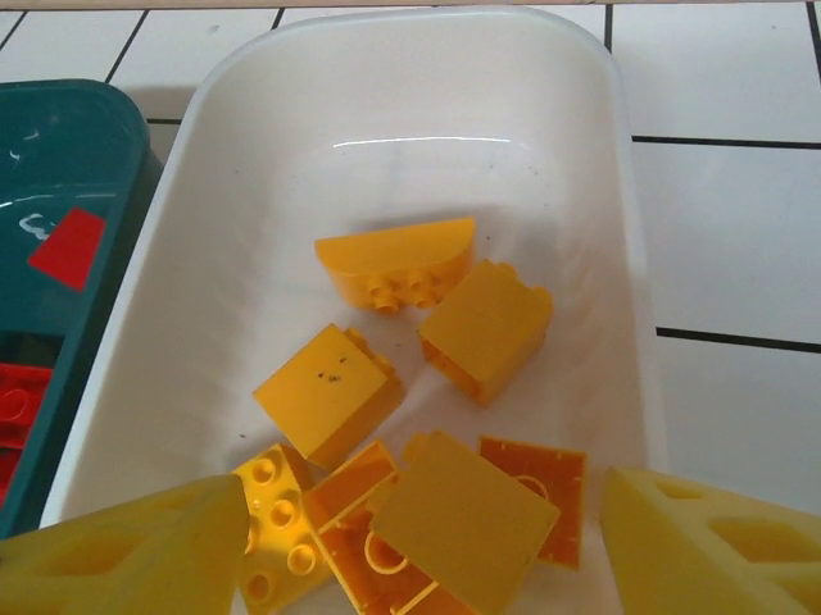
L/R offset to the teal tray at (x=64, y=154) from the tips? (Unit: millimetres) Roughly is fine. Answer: 173 millimeters left.
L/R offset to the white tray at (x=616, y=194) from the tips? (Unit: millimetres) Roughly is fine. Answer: 62 millimeters right.
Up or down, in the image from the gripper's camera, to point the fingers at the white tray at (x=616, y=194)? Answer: Up.
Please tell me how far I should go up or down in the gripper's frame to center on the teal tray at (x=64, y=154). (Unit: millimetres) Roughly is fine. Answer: 32 millimeters up.
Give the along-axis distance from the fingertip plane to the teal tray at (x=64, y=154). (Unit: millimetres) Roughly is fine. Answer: 187 millimeters.
